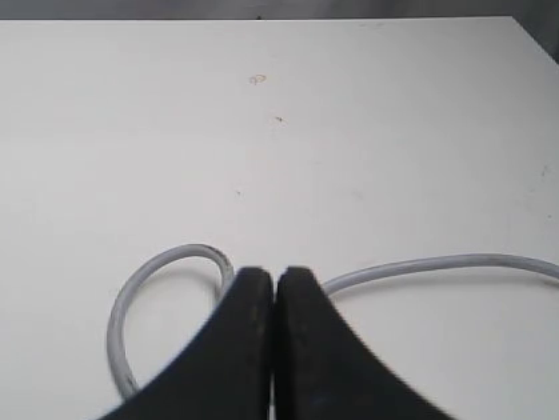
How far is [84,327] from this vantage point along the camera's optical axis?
34.1 centimetres

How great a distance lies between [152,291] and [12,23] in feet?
1.319

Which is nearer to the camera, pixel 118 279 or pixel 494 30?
pixel 118 279

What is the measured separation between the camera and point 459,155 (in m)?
0.480

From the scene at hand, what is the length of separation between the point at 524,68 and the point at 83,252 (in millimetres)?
428

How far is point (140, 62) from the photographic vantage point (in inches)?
22.83

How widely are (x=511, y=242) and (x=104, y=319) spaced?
0.243 meters

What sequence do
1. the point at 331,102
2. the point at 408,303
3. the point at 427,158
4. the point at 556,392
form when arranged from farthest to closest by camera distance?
the point at 331,102, the point at 427,158, the point at 408,303, the point at 556,392

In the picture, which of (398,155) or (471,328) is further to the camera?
(398,155)

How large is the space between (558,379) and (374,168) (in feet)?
0.608

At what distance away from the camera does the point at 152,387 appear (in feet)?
0.251

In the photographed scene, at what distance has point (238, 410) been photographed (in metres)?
0.071

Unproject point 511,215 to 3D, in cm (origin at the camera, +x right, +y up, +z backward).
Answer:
(14.9, -0.3, -42.9)

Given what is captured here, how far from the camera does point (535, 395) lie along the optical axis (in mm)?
322

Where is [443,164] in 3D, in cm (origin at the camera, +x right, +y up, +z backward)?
(11.7, 3.3, -47.0)

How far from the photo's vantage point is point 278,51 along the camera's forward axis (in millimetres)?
608

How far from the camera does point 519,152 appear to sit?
0.487 meters

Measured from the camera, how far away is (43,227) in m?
0.400

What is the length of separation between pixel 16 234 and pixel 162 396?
35.0cm

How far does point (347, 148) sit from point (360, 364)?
1.330ft

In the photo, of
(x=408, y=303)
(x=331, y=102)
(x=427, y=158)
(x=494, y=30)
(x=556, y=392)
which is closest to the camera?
(x=556, y=392)

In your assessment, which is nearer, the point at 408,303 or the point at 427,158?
the point at 408,303

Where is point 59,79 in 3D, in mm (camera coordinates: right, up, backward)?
(-186, 110, -547)
